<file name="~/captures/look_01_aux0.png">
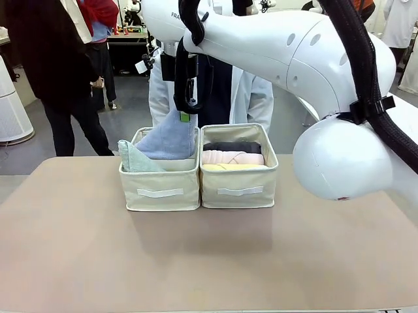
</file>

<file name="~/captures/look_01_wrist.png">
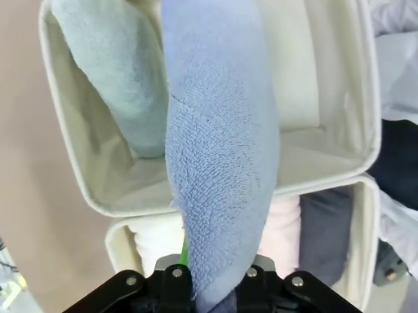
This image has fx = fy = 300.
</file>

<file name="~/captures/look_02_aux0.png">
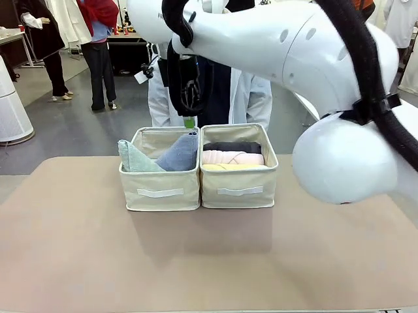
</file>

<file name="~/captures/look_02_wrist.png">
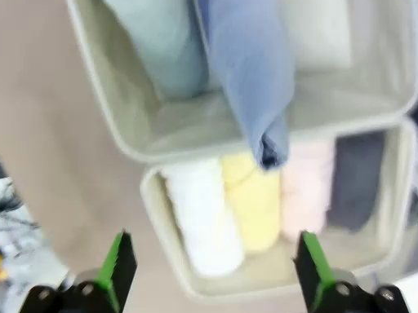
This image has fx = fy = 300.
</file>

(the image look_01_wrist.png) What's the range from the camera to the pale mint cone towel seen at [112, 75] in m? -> 0.234 m
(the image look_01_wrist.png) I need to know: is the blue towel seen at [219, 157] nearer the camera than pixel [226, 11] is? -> Yes
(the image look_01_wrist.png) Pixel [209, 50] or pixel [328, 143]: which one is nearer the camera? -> Pixel [209, 50]
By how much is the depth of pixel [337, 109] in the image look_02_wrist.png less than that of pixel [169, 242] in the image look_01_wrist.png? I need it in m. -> 0.071 m
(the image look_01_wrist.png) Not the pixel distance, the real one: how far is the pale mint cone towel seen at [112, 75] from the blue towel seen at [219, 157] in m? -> 0.152 m
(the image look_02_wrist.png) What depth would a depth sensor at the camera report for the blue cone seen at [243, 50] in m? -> 0.206 m
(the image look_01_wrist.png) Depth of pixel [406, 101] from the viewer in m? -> 0.332 m
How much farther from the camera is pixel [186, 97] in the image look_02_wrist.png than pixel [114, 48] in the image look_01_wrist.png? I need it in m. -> 0.130 m
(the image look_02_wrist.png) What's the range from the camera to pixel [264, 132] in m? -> 0.187 m
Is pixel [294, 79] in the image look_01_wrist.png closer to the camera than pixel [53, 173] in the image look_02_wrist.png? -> Yes
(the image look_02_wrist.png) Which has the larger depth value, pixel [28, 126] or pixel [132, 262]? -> Pixel [28, 126]
